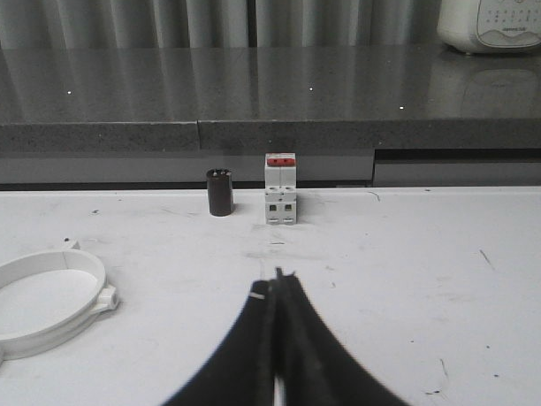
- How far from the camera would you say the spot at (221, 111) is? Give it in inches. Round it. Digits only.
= 23
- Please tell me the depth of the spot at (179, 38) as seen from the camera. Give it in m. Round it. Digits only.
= 1.14
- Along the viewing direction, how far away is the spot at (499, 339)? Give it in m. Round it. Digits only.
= 0.34
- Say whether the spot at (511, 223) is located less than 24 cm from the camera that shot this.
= No
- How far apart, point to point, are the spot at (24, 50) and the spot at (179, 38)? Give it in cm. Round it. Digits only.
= 39
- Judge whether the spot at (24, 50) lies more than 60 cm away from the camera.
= Yes
